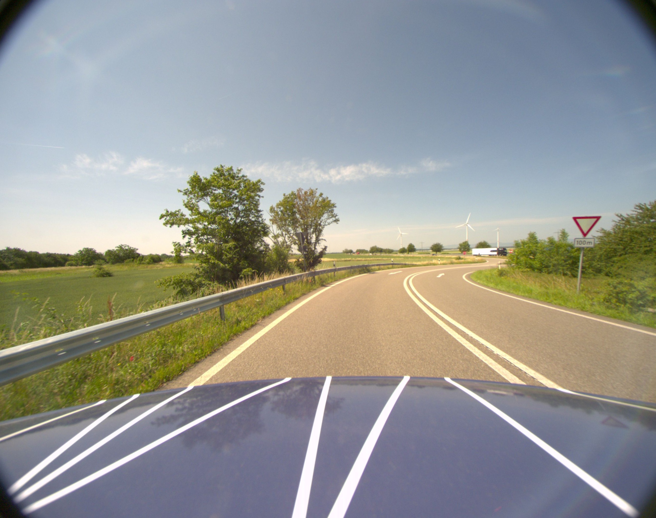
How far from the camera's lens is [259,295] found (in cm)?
705

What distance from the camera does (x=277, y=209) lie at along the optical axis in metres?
22.5

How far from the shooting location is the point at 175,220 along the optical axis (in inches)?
393

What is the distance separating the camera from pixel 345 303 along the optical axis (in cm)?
852

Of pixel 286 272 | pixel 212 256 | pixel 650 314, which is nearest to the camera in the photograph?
pixel 650 314

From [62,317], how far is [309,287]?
22.0m

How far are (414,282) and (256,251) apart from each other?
10370mm

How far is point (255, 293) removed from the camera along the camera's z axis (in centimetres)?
695

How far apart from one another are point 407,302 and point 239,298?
5925 mm

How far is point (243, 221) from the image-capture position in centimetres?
1386

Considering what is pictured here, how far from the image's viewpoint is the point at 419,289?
11910mm

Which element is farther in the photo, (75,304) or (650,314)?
(75,304)

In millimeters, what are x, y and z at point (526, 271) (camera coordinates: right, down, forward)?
(23066, 1183, 27024)

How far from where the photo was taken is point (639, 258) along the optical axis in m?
23.1

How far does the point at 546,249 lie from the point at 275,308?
31.2 metres

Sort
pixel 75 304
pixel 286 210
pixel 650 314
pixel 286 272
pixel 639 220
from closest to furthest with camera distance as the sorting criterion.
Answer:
pixel 650 314 → pixel 286 272 → pixel 286 210 → pixel 75 304 → pixel 639 220

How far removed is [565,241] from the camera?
24.3m

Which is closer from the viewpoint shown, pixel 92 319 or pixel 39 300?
pixel 92 319

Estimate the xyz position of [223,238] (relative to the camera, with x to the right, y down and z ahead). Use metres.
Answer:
(-4.93, -1.09, 10.78)

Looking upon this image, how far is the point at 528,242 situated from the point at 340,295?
2726 cm

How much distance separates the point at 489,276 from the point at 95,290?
49.5 m

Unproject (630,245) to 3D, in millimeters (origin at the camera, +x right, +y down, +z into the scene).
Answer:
(31378, -1665, 23974)
